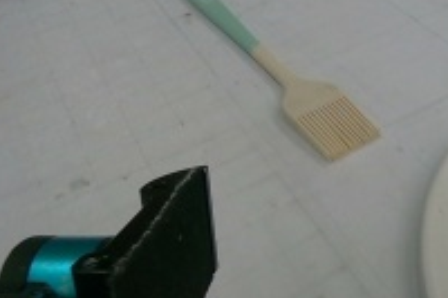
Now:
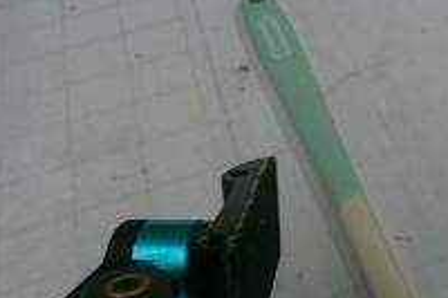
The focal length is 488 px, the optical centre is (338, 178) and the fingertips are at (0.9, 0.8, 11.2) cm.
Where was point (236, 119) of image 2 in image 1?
[190, 36]
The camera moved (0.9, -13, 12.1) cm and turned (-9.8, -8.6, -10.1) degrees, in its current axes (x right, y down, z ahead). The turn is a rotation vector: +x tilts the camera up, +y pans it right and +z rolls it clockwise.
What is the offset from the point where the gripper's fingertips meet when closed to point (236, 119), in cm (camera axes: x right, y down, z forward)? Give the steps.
Same point in image 1: (190, 36)
Lens distortion: small
Without the rotation = (190, 36) rotated by (9.8, 8.6, 10.1) degrees = (295, -73)
Parallax in y = -73 − 119 = -192 px
Pixels from centre = -73 − 178 = -251 px
Depth = (focal length × move down − pixels from centre × move ahead) / parallax = (488 × (-13) − (-251) × 12.1) / (-192) = (-6344 − (-3037.1)) / (-192) = -3306.9 / (-192) = 17.2 cm
Right of the camera = (x − centre x) × depth / focal length = (236 − 338) × 17.2 / 488 = -3.6 cm
Down from the camera = (y − centre y) × depth / focal length = (119 − 178) × 17.2 / 488 = -2.1 cm
Offset = (right, down, depth) − fingertips = (-3.6, -2.1, 17.2) − (0.9, 0.8, 11.2) = (-4.5, -2.9, 6.0) cm
Between the fingers? no
